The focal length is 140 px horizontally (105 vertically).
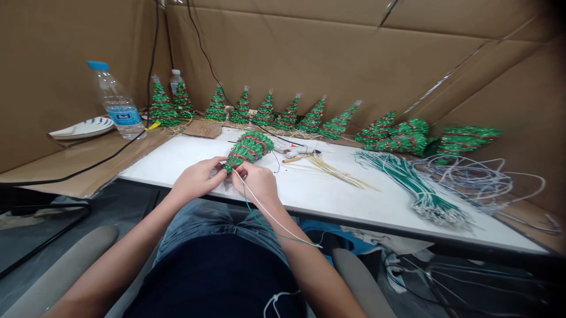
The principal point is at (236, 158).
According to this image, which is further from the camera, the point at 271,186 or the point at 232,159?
the point at 232,159

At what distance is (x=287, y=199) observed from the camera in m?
0.277

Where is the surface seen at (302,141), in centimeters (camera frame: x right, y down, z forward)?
(24.4, -8.1, 51.5)

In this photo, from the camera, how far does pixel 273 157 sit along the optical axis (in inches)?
16.09

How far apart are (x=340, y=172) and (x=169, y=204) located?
16.10 inches

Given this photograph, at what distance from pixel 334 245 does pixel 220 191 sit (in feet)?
3.673

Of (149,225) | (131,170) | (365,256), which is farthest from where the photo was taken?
(365,256)

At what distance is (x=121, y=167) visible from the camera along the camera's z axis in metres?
0.303

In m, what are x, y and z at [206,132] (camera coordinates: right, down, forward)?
(-0.104, -0.120, 0.495)

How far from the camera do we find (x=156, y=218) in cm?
22.4

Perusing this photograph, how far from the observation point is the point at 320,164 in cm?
40.9

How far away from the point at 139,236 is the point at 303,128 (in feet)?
2.295

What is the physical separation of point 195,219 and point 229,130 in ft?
1.395

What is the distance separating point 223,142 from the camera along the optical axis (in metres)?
0.464

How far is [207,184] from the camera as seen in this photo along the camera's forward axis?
0.803ft

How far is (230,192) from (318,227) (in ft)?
1.859

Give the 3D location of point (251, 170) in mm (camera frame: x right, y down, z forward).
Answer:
(27, 28, 245)

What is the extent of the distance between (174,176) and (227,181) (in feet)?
0.384

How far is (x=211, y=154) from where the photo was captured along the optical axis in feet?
1.285

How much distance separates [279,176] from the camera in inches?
13.43

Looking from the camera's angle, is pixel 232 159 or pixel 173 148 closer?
pixel 232 159

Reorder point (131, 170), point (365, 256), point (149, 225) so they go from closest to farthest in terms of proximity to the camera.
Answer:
point (149, 225)
point (131, 170)
point (365, 256)
